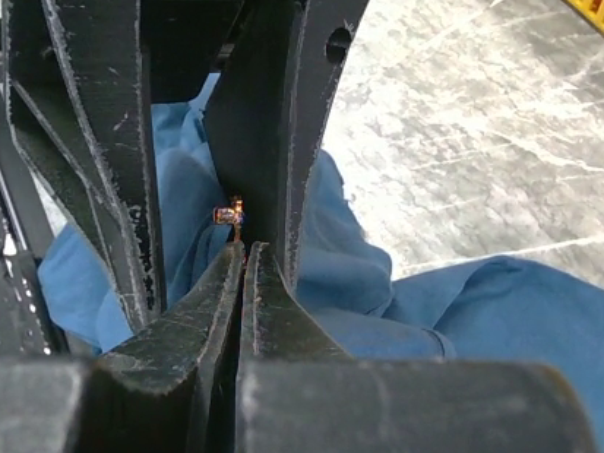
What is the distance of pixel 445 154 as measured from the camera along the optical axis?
1.408 ft

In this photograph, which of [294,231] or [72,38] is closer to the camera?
[72,38]

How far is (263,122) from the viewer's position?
0.493 ft

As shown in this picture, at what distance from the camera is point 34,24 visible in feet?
0.43

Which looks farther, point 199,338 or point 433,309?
point 433,309

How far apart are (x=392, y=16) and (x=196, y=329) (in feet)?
1.45

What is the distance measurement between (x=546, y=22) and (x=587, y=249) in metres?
0.18

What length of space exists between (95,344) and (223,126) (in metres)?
0.30

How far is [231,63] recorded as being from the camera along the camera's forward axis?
0.543 feet

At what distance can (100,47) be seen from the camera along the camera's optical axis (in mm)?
109

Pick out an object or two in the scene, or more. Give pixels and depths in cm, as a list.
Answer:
- brooch (231, 215): 17.1 cm

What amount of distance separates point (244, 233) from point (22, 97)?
72 millimetres

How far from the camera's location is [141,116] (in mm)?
122

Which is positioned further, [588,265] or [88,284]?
[88,284]

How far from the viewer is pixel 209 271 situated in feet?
0.40

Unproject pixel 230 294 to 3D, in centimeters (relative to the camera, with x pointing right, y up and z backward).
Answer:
(-1.3, -1.2, -10.6)

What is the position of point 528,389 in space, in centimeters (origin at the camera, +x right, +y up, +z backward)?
(1.3, -0.9, -3.4)

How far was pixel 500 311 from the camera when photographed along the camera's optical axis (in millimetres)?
383
